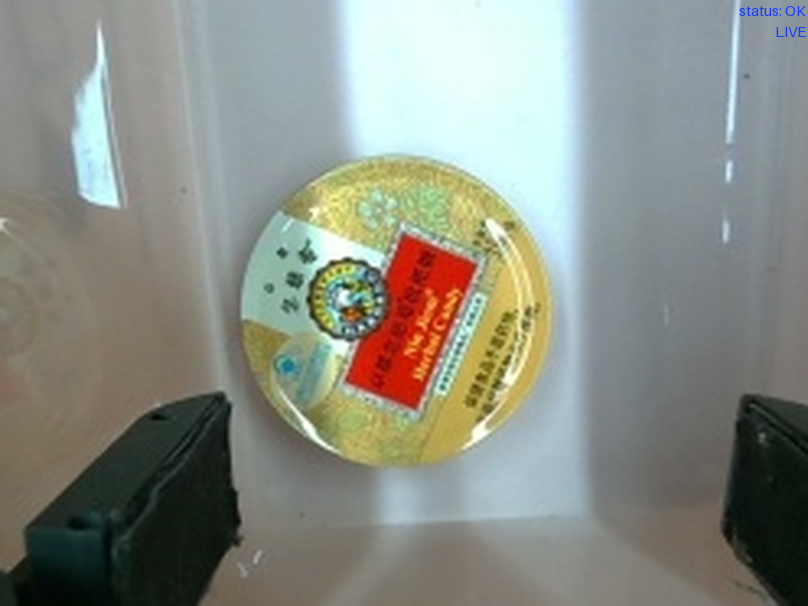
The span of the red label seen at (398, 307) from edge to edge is 0.6 inches.
